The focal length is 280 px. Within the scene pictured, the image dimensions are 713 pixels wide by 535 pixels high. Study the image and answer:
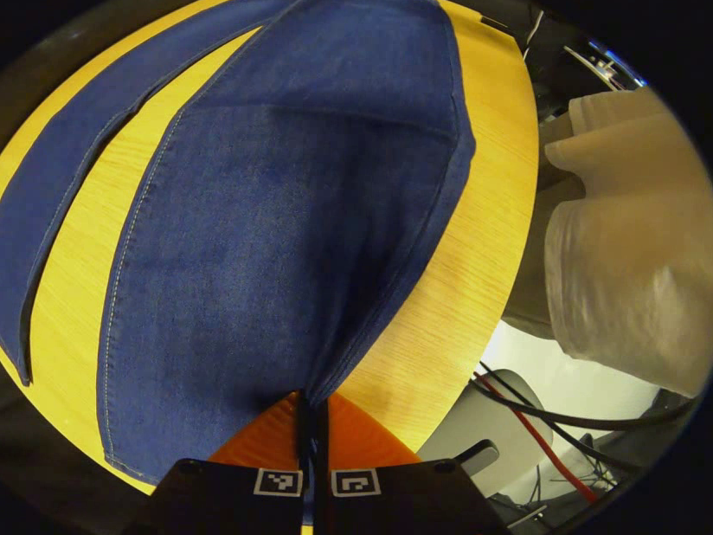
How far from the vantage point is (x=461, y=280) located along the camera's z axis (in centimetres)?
14.5

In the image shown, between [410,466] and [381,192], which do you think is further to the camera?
[381,192]

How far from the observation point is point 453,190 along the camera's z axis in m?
0.14

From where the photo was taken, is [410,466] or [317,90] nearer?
[410,466]

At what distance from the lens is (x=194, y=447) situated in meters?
0.11

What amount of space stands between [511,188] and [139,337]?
0.827ft

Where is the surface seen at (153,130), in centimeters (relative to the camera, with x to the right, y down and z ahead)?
(-15.3, -13.0, 15.0)

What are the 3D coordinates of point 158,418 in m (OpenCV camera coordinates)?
(-0.118, 0.106, 0.113)

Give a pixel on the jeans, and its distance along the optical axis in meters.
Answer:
[283, 254], 0.130 meters

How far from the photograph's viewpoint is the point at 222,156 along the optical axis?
13.4 cm

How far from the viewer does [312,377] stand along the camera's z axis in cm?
12.5

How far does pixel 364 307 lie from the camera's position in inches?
5.11

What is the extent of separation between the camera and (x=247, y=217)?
0.13 meters

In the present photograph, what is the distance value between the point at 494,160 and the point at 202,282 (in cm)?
19.4

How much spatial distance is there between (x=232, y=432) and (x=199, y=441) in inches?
1.04

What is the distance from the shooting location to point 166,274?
12.5cm

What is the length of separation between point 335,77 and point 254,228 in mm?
130

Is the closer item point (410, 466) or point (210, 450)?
point (410, 466)
